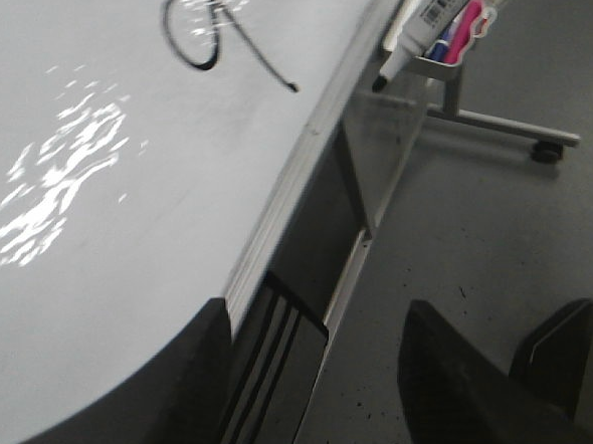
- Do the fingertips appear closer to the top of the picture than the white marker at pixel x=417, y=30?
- No.
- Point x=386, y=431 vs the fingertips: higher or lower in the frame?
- Lower.
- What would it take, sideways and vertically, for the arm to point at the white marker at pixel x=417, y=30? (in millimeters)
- Right 43 mm / up 63 mm.
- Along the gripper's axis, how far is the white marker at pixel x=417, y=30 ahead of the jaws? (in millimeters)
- 114 mm.
